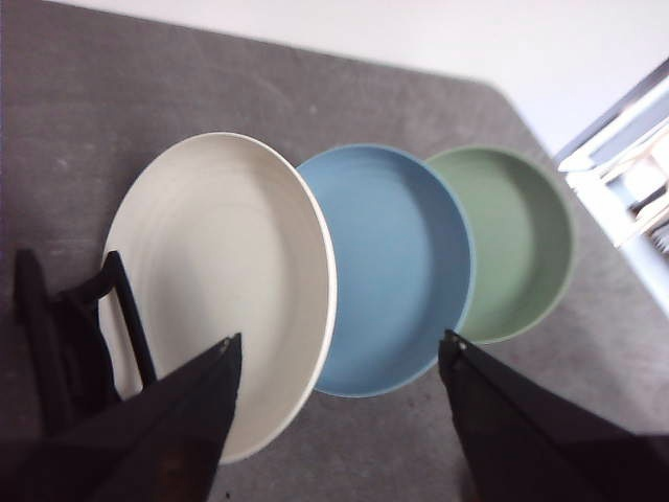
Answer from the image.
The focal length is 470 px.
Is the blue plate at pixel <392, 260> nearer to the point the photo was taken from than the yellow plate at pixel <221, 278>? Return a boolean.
false
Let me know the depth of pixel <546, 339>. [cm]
The camera is 63.0 centimeters from pixel <546, 339>.
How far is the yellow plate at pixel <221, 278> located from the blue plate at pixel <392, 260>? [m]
Estimated: 0.139 meters.
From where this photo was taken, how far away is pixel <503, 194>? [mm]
Around 481 millimeters.
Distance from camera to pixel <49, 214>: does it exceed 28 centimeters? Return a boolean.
true
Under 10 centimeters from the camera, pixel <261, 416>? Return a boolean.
false
